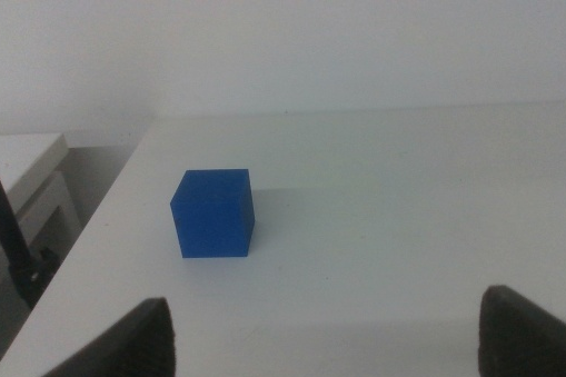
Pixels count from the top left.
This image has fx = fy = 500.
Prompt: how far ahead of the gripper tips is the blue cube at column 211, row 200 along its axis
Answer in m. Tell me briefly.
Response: 0.240 m along the approach axis.

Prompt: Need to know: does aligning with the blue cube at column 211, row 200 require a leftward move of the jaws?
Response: yes

